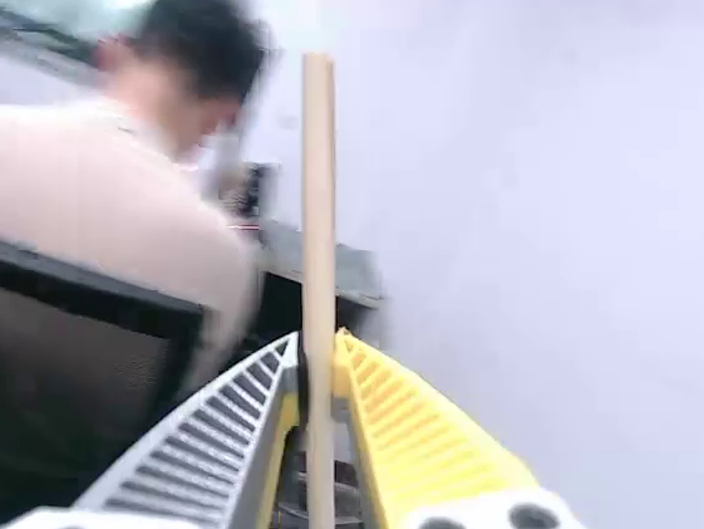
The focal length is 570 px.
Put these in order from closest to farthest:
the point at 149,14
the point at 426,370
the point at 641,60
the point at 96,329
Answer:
the point at 96,329 < the point at 149,14 < the point at 641,60 < the point at 426,370

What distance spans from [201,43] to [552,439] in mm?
877

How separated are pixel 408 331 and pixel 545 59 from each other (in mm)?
802

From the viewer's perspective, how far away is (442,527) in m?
0.075

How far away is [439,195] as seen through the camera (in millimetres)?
1669

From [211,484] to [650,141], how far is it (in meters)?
1.136

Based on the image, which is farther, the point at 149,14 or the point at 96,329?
the point at 149,14

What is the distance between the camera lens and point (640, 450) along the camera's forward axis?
85.7cm

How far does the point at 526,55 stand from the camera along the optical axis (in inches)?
58.31

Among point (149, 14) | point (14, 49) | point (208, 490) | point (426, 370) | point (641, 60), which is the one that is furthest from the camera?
point (14, 49)

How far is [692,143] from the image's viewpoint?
0.949m

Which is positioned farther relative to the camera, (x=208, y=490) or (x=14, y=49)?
(x=14, y=49)

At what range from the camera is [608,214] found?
108.2cm

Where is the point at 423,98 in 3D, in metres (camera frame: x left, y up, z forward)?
(-0.240, 0.556, 1.899)

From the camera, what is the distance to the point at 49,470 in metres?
0.557

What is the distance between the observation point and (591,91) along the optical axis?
1230 millimetres

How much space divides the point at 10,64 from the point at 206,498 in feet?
9.070

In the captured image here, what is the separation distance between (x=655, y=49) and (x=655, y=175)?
281mm

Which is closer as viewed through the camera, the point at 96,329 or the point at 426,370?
the point at 96,329

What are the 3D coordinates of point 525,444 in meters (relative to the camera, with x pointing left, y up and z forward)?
(-0.331, -0.343, 1.116)

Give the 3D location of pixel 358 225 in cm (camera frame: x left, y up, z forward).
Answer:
(-2.2, 13.9, 202.7)

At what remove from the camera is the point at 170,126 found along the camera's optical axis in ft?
2.466

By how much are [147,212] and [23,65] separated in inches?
86.29
